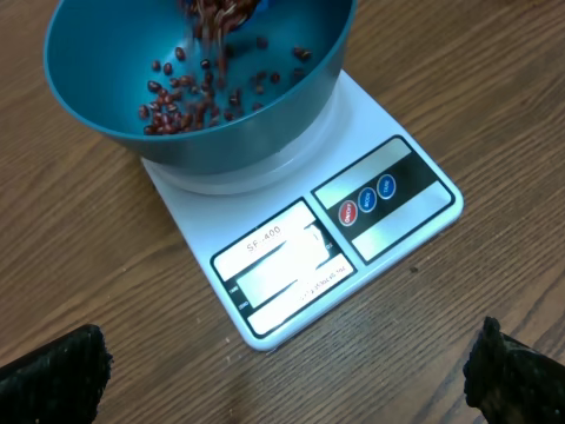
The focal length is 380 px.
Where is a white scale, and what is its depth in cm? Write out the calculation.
Position in the image: (300, 224)
Endpoints: (198, 261), (401, 126)
Apparent span = √((401 - 198)² + (261 - 126)²) = 244 px
Actual span ≈ 15.2 cm
Depth = focal length · actual span / apparent span = 380 · 15.2 / 244 = 23.7 cm
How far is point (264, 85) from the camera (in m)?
0.257
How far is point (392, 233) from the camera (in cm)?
22.3
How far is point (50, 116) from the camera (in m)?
0.326
